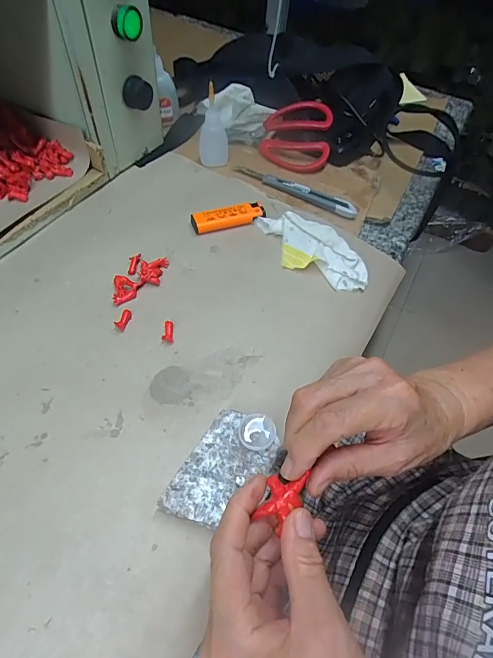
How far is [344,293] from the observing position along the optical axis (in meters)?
0.400

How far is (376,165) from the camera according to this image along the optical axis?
54.2 centimetres

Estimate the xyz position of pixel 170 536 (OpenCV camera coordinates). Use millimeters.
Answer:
(-51, 140, 268)

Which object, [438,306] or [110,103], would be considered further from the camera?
[438,306]

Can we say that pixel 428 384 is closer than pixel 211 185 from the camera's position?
Yes

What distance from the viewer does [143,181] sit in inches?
19.15

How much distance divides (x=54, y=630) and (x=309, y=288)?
325 mm

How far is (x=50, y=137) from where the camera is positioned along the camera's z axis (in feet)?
1.506

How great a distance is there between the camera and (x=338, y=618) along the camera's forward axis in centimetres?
18.3

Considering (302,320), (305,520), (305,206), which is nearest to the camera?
(305,520)

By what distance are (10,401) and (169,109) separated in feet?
1.400

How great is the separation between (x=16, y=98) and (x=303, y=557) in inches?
20.59

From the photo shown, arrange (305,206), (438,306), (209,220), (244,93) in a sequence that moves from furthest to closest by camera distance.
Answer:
(438,306) → (244,93) → (305,206) → (209,220)

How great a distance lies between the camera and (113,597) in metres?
0.243

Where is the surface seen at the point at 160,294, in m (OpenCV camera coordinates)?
(-0.083, -0.033, 0.383)

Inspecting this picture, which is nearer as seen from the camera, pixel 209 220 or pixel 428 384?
pixel 428 384

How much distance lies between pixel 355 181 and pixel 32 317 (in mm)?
402

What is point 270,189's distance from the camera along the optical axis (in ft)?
1.578

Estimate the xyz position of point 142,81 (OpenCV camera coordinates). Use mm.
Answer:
(-115, -272, 438)

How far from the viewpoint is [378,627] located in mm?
286

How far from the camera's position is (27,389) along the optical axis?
321 millimetres

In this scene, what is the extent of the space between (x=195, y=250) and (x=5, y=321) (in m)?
0.189

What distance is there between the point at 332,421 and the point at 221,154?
398 mm
